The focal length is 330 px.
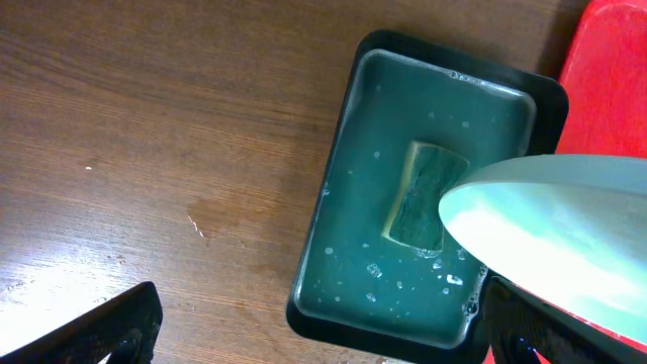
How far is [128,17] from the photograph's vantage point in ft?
0.974

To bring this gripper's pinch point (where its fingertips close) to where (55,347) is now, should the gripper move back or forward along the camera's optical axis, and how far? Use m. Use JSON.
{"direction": "back", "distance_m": 0.035}

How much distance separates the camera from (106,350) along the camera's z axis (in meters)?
0.073

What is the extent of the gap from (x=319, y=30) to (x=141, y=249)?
269 millimetres

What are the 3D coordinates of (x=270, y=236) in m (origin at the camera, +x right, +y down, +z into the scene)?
(-0.053, 0.052, 0.318)

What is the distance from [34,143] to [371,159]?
31.5 cm

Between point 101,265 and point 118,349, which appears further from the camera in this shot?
point 101,265

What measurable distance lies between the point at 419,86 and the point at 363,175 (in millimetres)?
98

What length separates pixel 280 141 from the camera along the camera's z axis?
311mm

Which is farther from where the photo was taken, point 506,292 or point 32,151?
point 32,151

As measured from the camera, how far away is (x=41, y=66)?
29.7 cm

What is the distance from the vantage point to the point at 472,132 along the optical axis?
1.021ft

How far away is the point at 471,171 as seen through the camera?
315mm

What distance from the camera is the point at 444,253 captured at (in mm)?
320

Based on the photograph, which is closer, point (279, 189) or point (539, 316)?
point (539, 316)

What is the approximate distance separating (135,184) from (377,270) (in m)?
0.245

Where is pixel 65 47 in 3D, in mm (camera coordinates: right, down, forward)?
(-237, -124, 297)

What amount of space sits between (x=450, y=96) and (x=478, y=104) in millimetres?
28

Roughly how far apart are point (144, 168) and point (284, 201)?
13.6 centimetres

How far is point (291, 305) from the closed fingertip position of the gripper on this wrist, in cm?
23.4

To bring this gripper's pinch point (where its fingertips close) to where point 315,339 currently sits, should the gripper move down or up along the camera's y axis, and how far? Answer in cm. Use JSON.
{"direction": "down", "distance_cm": 10.9}

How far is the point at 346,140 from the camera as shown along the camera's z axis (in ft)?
1.012

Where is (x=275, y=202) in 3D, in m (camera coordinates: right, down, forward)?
(-0.047, 0.019, 0.315)

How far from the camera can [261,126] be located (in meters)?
0.309

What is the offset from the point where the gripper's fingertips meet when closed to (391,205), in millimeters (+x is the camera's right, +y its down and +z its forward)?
(65, -12, 220)
